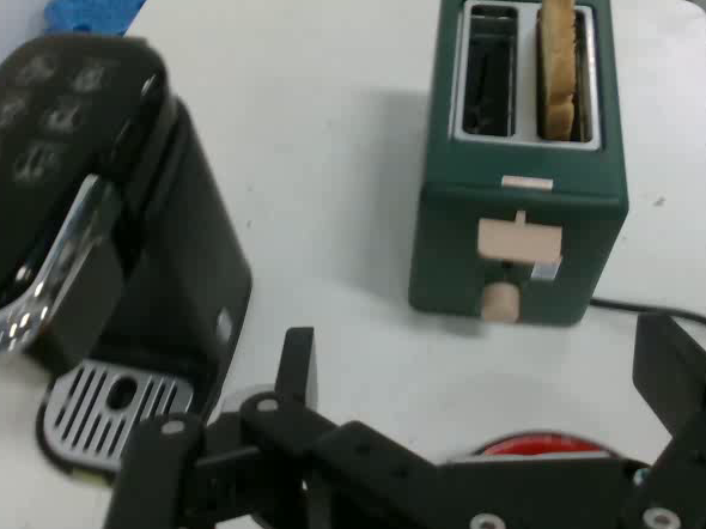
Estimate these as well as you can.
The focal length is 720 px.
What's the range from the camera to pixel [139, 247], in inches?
15.7
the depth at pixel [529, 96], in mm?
482
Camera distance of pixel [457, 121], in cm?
46.9
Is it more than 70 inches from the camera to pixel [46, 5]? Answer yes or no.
No
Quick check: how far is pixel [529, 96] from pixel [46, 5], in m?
0.867
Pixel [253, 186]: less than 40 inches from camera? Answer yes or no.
Yes
